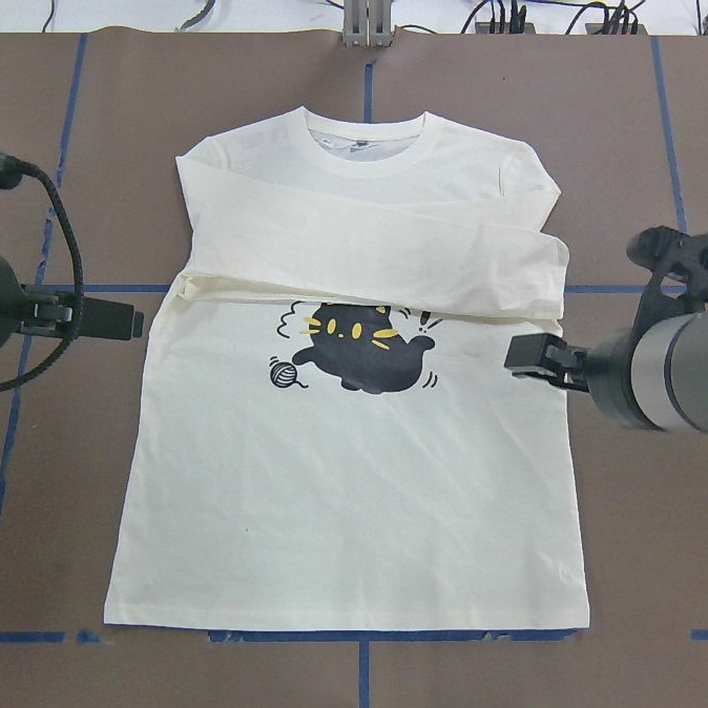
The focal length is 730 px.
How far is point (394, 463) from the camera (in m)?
0.82
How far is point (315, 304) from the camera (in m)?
0.89
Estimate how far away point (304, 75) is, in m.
1.02
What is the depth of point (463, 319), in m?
0.88
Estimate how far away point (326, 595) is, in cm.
76.6
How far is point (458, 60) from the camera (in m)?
1.03
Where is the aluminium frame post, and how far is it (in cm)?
(367, 23), 99.2 cm
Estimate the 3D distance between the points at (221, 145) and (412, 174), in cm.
25.5
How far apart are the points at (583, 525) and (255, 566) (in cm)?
35.5
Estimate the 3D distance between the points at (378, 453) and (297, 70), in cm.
56.0
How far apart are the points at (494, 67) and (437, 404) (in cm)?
50.6
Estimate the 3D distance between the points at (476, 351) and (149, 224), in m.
0.44
